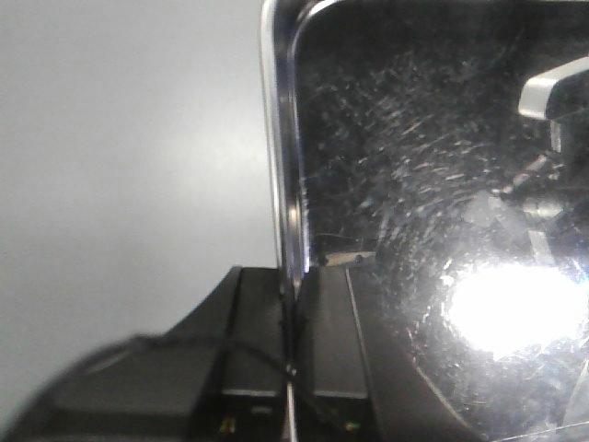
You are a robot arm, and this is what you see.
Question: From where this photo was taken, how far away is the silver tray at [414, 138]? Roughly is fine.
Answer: 6 inches

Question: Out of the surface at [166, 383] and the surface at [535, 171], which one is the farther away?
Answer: the surface at [535, 171]

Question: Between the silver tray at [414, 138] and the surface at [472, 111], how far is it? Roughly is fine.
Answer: 1 inch

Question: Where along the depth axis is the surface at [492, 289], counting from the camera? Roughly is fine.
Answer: 7 inches

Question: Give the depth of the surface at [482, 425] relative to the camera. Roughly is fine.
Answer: 6 inches

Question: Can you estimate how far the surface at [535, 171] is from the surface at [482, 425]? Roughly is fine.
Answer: 4 inches

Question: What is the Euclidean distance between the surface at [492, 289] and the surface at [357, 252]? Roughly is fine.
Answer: 2 inches

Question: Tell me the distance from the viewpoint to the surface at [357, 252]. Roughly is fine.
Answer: 6 inches

